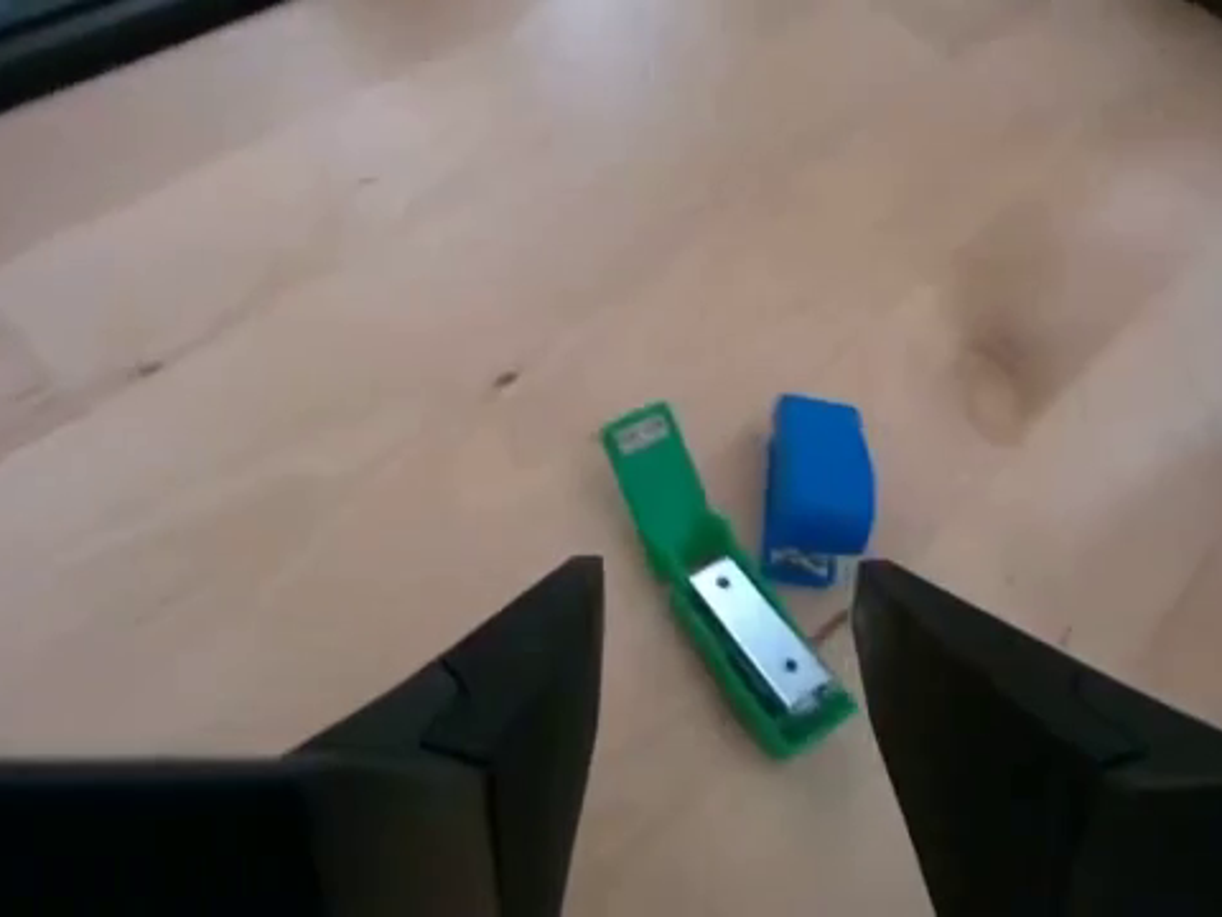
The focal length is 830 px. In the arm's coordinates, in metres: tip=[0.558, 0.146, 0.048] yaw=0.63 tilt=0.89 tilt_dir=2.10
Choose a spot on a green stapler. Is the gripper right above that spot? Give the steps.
Green stapler: pixel (721, 620)
Spot straight below the gripper: (676, 704)
Gap right in the picture ~ 0.006 m
Gap up in the picture ~ 0.013 m
Picture right, in the arm's axes = (cos(yaw), sin(yaw)) = (cos(0.63), sin(0.63)) = (0.808, 0.589)
Picture up, in the arm's axes = (-sin(yaw), cos(yaw)) = (-0.589, 0.808)
Move = gap right * picture right + gap up * picture up = 0.006 * (0.808, 0.589) + 0.013 * (-0.589, 0.808) = (-0.003, 0.014) m
Target = tip + move = (0.558, 0.146) + (-0.003, 0.014) = (0.555, 0.160) m
Length of the move = sqrt((-0.003)**2 + 0.014**2) = 0.014 m
Lined up (within 0.02 m)? 0.014 < 0.02, so yes
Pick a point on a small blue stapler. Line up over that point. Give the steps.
Small blue stapler: pixel (815, 485)
Spot straight below the gripper: (676, 704)
Gap right in the picture ~ 0.023 m
Gap up in the picture ~ 0.037 m
Picture right, in the arm's axes = (cos(yaw), sin(yaw)) = (cos(0.63), sin(0.63)) = (0.808, 0.589)
Picture up, in the arm's axes = (-sin(yaw), cos(yaw)) = (-0.589, 0.808)
Move = gap right * picture right + gap up * picture up = 0.023 * (0.808, 0.589) + 0.037 * (-0.589, 0.808) = (-0.003, 0.043) m
Target = tip + move = (0.558, 0.146) + (-0.003, 0.043) = (0.555, 0.189) m
Length of the move = sqrt((-0.003)**2 + 0.043**2) = 0.043 m
Lined up already (within 0.02 m)? 0.043 >= 0.02, so no
